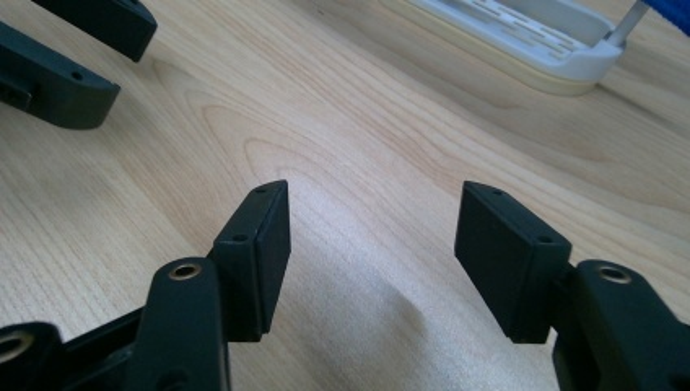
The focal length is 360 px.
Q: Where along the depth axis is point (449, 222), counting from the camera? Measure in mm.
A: About 143 millimeters.
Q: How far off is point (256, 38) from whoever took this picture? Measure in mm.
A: 203 millimeters.
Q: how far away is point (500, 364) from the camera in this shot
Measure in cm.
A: 11.3 centimeters, roughly.
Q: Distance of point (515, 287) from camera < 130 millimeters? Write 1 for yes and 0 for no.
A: 1
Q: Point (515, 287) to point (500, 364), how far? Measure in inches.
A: Roughly 2.1 inches in a straight line.
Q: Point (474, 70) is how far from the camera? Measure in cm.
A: It's 21.1 centimeters away.
